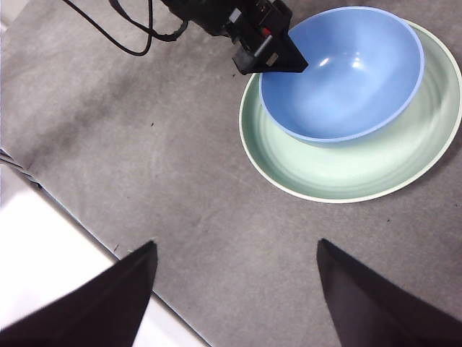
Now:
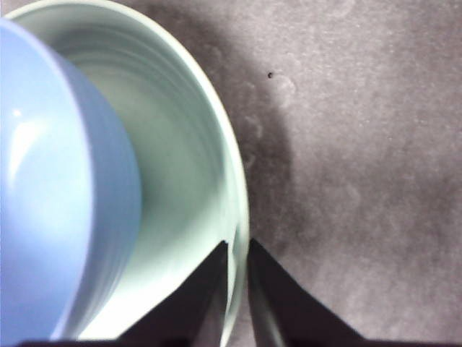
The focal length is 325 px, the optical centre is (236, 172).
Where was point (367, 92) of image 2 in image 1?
out of view
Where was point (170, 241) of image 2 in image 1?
[393, 133]
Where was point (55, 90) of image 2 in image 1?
[366, 49]
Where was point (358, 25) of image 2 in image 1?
out of view
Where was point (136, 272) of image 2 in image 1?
[367, 143]
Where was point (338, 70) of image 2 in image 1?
out of view
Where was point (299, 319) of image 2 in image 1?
on the gripper
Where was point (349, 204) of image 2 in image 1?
out of view
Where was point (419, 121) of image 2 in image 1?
out of view
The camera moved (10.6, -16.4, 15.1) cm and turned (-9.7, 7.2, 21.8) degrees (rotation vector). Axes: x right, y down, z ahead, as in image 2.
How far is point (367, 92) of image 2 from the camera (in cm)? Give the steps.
In image 1: out of view, so can't triangulate
Depth by eye: about 13.0 cm
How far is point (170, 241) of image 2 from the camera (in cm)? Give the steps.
In image 1: (393, 133)
Lens distortion: small
Corrected for the turn = (393, 133) rotated by (9.7, -7.2, -21.8) degrees = (317, 31)
Shift in y = 31 - 241 = -210 px
Pixels from centre = 31 - 172 = -141 px
Depth = (focal length * move down - pixels from centre * move ahead) / shift = (325 * (-16.4) - (-141) * 15.1) / (-210) = (-5330 - (-2129.1)) / (-210) = -3200.9 / (-210) = 15.2 cm
